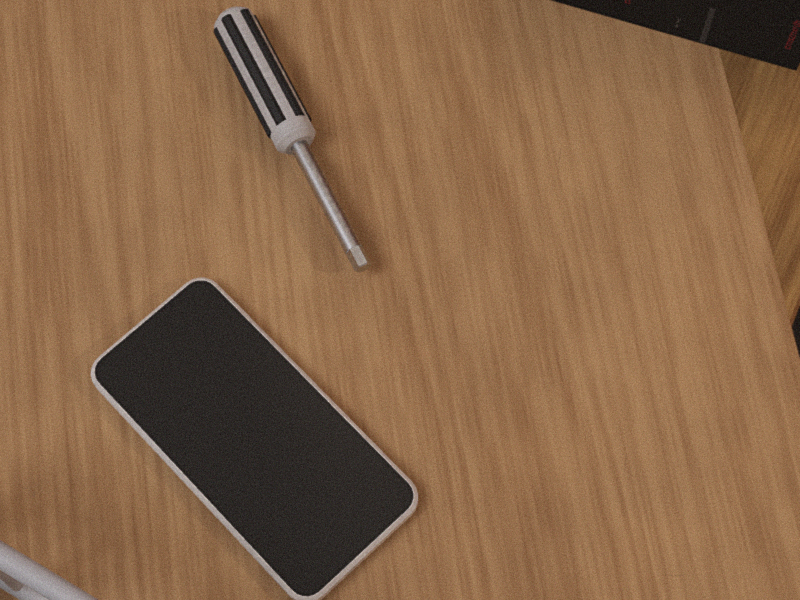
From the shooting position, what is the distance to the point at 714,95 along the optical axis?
0.788 metres

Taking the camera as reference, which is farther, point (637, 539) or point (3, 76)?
point (3, 76)

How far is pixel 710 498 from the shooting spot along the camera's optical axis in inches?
28.11

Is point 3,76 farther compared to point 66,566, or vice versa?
point 3,76

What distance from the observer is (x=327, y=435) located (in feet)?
2.352

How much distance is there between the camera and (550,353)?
29.11 inches

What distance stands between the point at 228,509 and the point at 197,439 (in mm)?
35

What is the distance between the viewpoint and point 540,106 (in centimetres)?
78.6

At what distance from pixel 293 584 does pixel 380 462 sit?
65mm

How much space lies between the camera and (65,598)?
1.925 feet

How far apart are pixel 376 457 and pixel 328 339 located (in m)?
0.063

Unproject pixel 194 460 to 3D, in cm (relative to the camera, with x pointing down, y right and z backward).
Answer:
(7.0, -9.0, -71.3)

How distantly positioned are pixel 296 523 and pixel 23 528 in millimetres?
120

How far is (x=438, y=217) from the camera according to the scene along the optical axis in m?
0.765

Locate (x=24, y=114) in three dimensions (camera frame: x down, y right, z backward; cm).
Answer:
(-9.0, -18.1, -78.6)

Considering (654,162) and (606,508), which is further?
(654,162)

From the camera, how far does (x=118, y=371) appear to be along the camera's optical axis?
728mm
